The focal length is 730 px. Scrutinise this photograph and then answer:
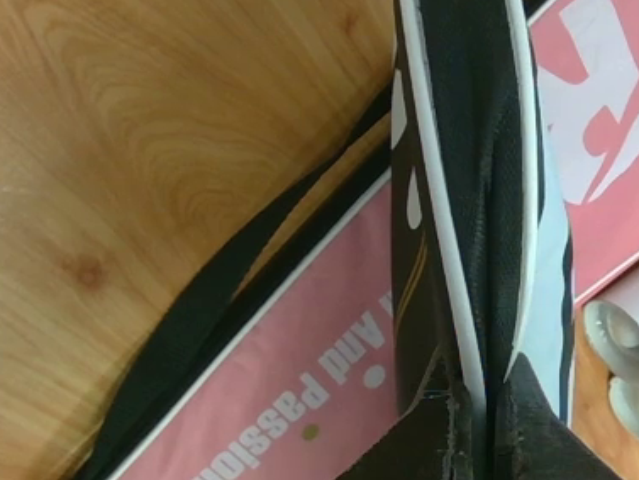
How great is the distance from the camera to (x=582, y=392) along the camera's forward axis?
1.658 feet

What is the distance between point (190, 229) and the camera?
1.028 feet

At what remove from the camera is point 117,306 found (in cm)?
31.2

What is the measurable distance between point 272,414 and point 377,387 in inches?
2.05

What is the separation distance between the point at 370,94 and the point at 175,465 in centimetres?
17.8

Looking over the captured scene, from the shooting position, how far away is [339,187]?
0.332 meters

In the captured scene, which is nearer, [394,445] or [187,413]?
[394,445]

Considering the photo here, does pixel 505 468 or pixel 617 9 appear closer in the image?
pixel 505 468

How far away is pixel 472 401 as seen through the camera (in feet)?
0.352

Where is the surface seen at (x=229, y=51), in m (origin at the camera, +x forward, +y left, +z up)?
(0.292, 0.031, 0.070)

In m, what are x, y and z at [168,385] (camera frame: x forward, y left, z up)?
(0.322, 0.060, -0.061)

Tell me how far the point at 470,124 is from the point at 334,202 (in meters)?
0.202

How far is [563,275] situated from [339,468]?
0.232m

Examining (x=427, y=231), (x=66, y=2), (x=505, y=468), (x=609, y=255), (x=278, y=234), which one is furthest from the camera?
(x=609, y=255)

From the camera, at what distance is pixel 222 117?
0.989 feet

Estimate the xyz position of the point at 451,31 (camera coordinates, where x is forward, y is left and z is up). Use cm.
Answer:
(13.4, -2.4, 3.8)

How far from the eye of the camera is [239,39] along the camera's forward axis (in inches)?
11.51

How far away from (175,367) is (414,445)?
242 millimetres

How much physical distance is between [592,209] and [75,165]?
0.258m

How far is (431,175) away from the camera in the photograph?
5.00 inches

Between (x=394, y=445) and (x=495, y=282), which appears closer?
(x=394, y=445)

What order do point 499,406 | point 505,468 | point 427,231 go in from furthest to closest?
point 427,231 > point 499,406 > point 505,468

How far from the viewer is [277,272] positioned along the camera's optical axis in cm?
32.6
